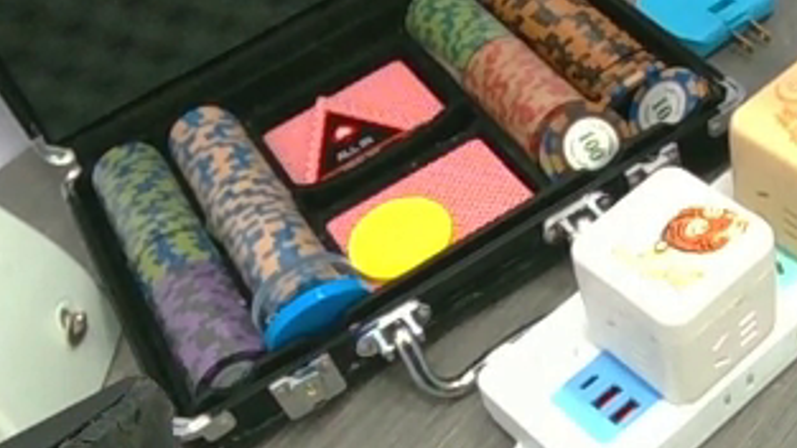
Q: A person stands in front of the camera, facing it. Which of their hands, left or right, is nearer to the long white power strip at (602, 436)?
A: left
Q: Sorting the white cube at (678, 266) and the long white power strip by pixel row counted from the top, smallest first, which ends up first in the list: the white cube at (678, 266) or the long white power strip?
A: the white cube
